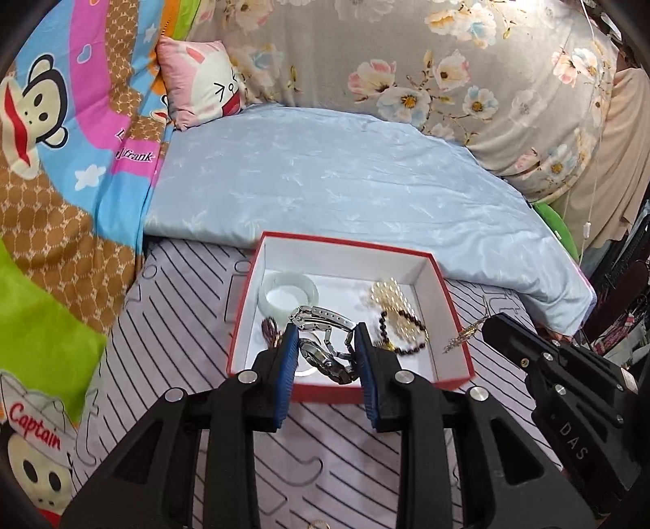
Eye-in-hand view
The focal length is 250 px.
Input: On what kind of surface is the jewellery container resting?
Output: It is resting on a light grey fabric sheet patterned with dark stripes.
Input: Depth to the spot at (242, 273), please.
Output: approximately 325 mm
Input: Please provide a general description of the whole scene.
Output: A black gripper with blue-tipped jaws is positioned over an open red-edged box containing jewellery, with a silver wristwatch between its jaws. The box rests on a striped sheet, with a pale blue padded textile behind it and a colourful cartoon-print fabric to the left. A small pink and white cushion and a large floral-patterned fabric are visible towards the back.
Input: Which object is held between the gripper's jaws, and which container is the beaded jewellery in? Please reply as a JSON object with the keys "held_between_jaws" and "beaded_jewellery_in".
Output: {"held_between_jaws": "silver metal-banded wristwatch", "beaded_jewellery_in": "open box with red edges and a white interior"}
